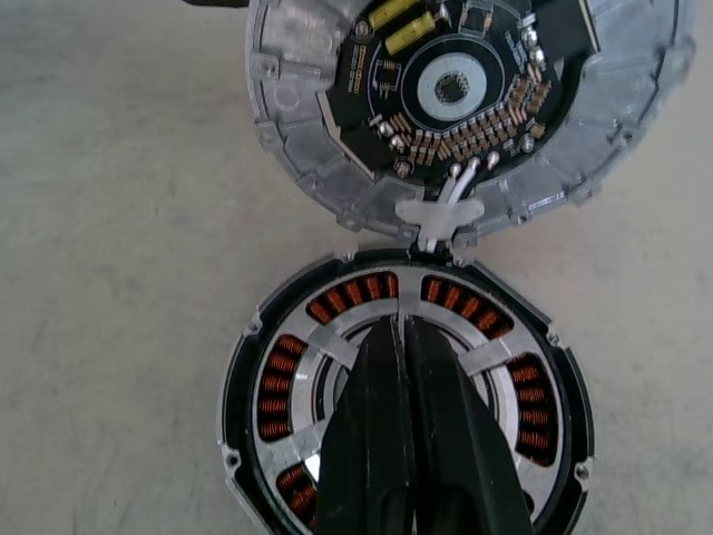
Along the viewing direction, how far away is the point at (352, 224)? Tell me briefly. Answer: The camera sees the point at (352, 224) at a depth of 118 mm.
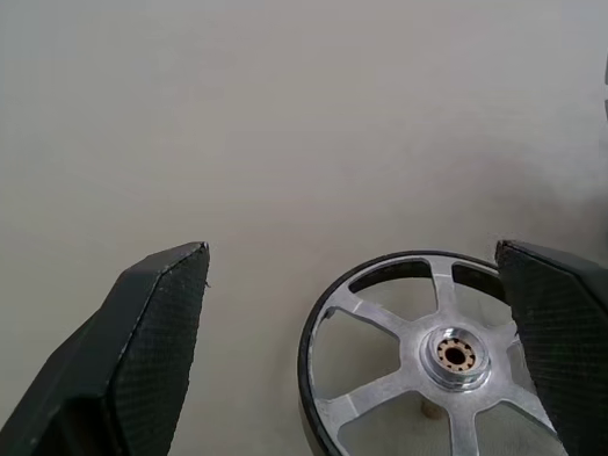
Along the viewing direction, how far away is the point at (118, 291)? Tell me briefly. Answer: The camera sees the point at (118, 291) at a depth of 71 mm.
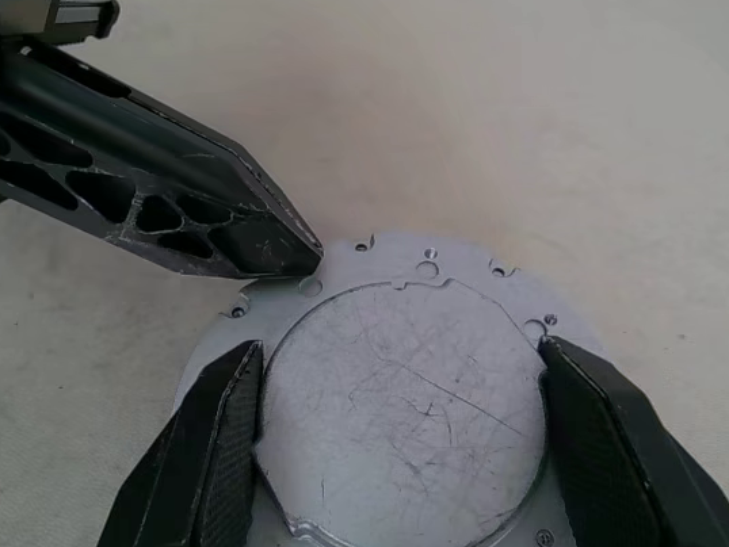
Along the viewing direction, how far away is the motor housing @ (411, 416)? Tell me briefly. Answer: The camera sees the motor housing @ (411, 416) at a depth of 95 mm.
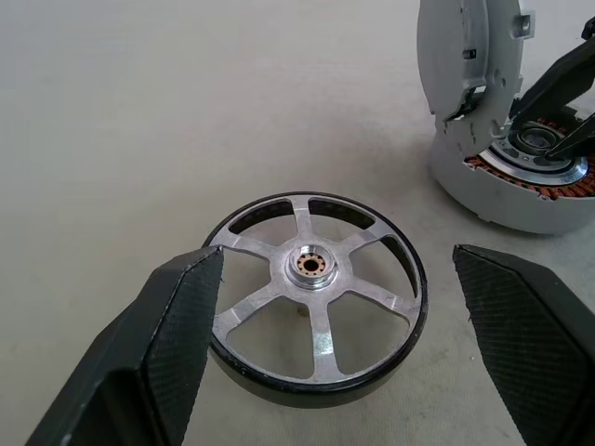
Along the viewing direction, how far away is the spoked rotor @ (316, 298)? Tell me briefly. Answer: The camera sees the spoked rotor @ (316, 298) at a depth of 115 mm.
